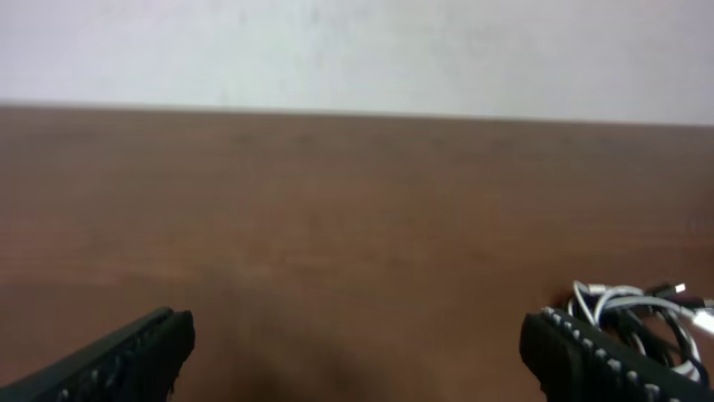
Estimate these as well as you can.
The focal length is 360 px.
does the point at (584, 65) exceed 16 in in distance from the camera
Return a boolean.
True
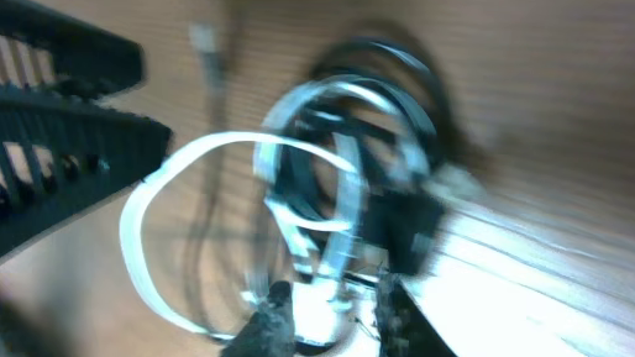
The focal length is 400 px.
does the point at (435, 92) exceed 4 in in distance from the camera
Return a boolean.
True
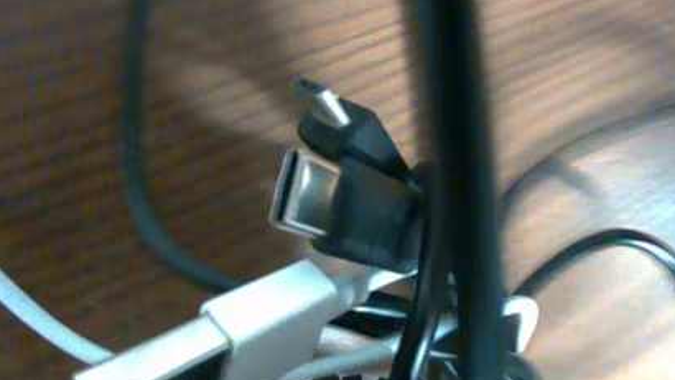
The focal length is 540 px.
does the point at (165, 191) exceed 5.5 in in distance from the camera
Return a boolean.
False
